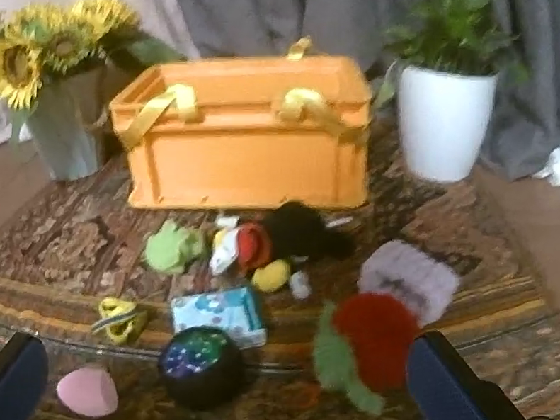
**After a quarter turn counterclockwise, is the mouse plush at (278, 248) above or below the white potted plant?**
Below

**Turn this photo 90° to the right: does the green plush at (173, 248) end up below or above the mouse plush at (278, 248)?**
Above

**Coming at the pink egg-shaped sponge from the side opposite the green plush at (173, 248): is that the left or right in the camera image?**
Left

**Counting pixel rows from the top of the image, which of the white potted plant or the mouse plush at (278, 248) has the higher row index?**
The mouse plush

